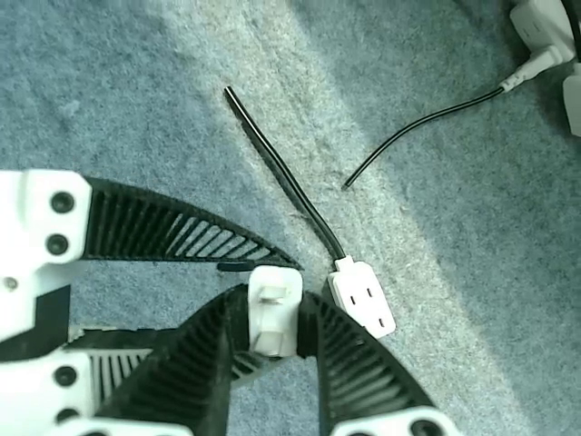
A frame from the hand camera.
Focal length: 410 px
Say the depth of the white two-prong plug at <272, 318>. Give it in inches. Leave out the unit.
4.3
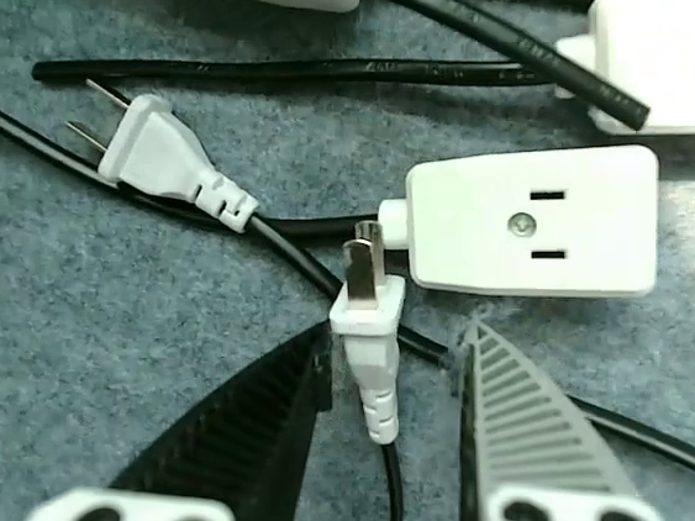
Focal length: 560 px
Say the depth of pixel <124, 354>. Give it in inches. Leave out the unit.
6.5
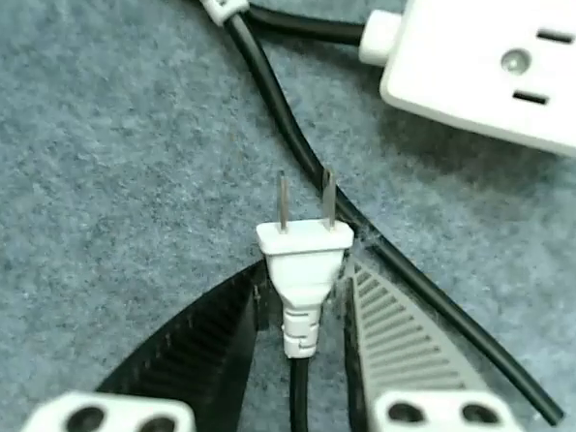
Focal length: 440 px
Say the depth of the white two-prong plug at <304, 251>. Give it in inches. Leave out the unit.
4.3
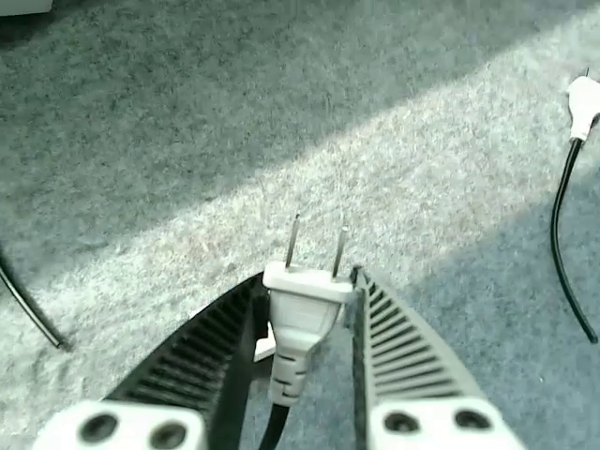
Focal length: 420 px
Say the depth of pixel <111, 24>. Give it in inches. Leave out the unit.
9.5
